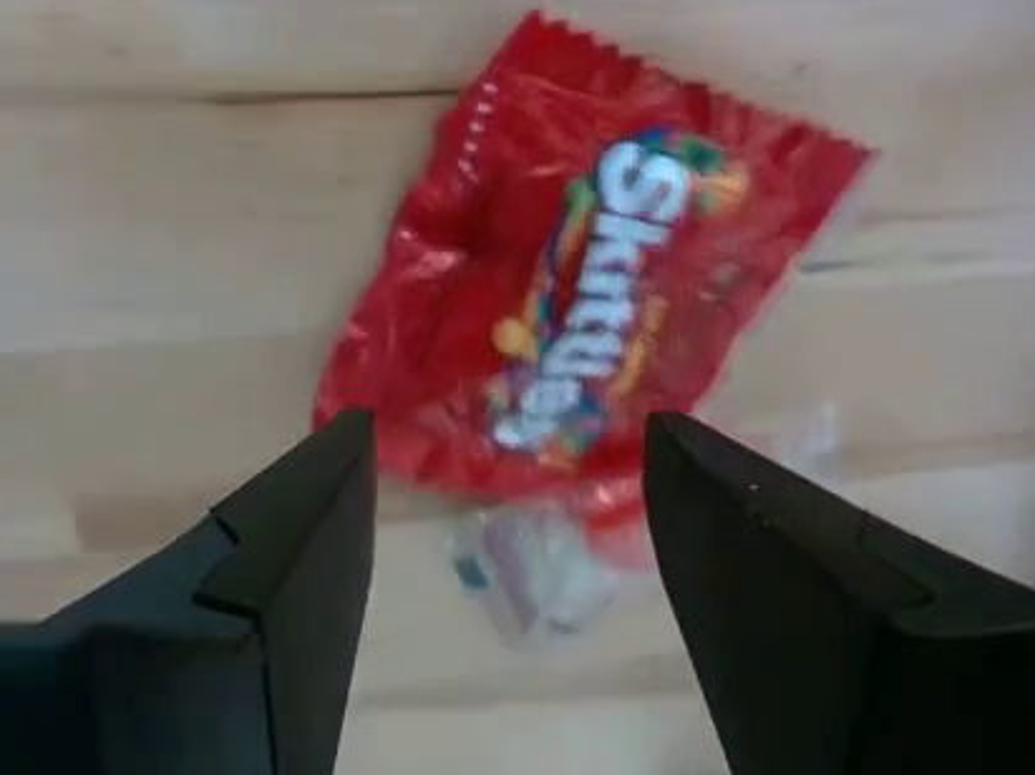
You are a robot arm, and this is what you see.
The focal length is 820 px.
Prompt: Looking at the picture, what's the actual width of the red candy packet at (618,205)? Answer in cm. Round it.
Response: Probably around 6 centimeters.

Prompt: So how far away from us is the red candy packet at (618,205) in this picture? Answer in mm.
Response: It's 126 millimeters away.

